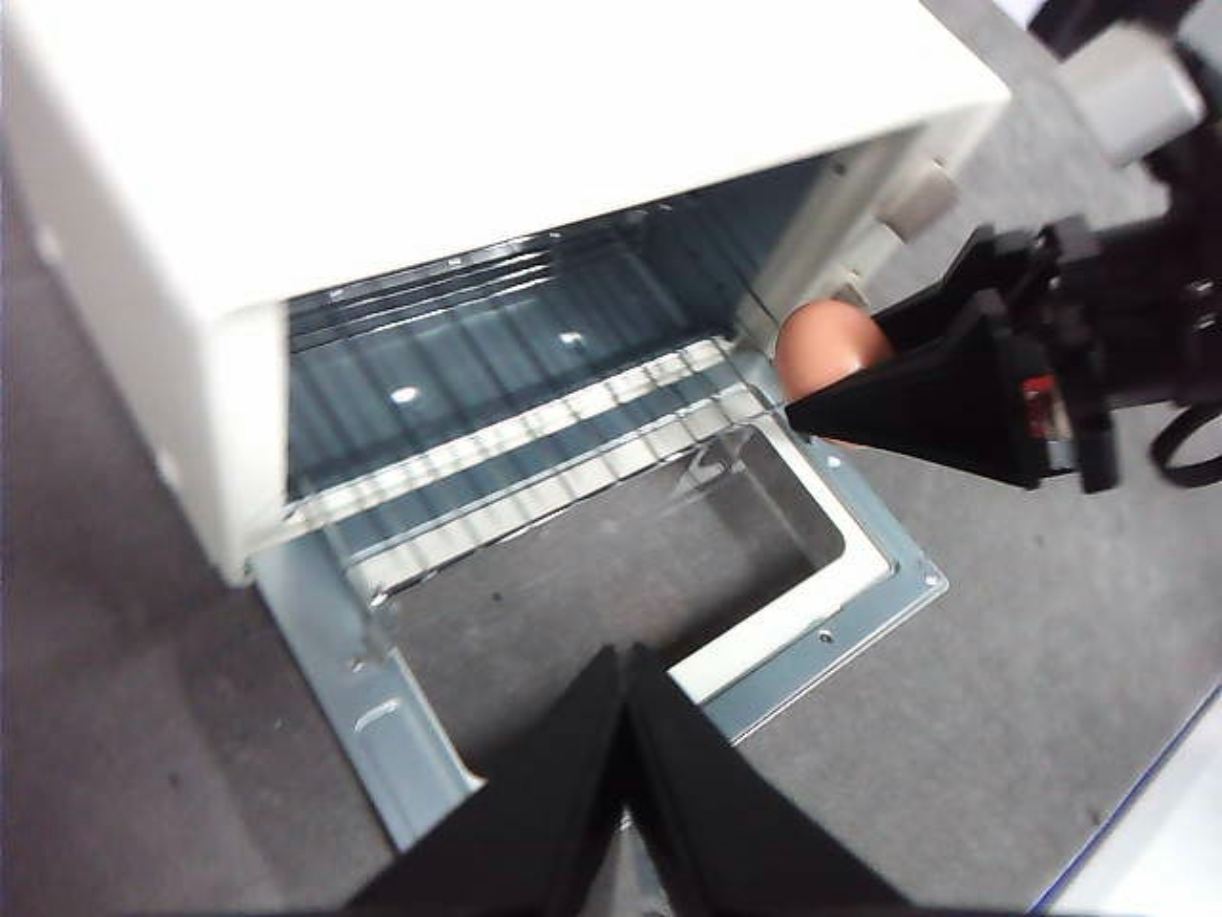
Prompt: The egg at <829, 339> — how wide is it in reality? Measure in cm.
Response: 4.2 cm

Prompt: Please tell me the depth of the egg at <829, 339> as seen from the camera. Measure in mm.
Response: 337 mm

